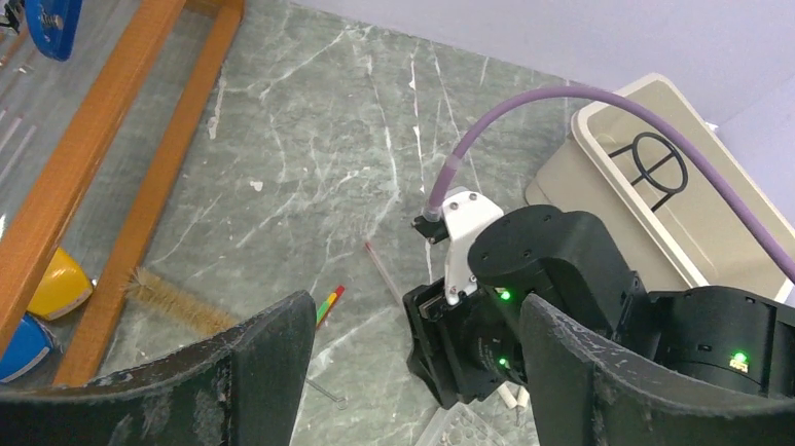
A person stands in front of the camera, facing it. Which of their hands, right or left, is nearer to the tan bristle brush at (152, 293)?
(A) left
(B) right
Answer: B
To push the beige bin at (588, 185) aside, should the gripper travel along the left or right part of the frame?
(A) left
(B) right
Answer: B
